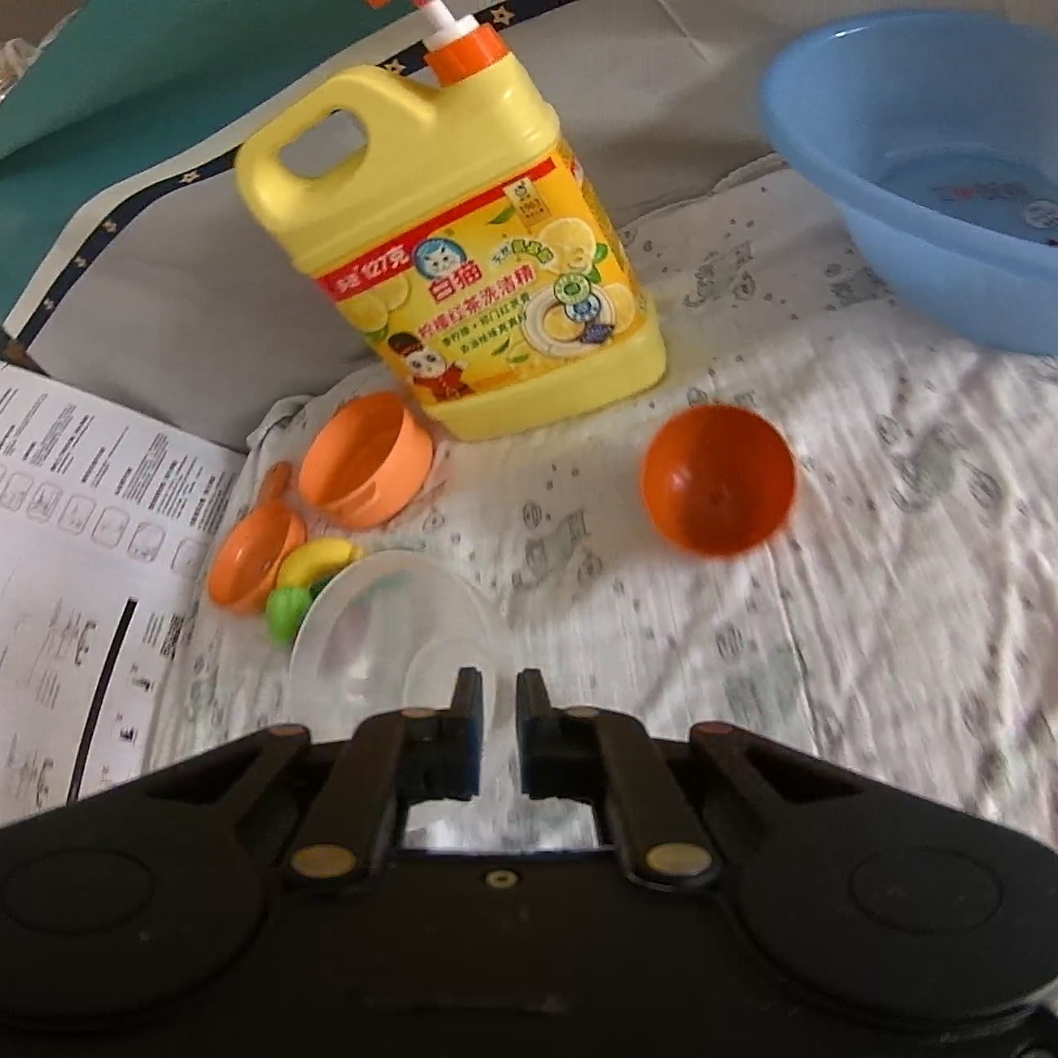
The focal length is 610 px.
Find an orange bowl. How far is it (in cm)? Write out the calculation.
Position in the image: (718, 468)
Edge pixels: (719, 404), (719, 557)
Size in pixels = 557 - 404 = 153 px
Actual size ≈ 6.5 cm
Depth = focal length × actual size / size in pixels = 610 × 6.5 / 153 = 25.9 cm
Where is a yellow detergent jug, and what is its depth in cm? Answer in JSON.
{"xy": [465, 240], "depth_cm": 25.3}
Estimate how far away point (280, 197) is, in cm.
25.5
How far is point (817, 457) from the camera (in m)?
0.251
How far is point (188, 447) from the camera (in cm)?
61.0
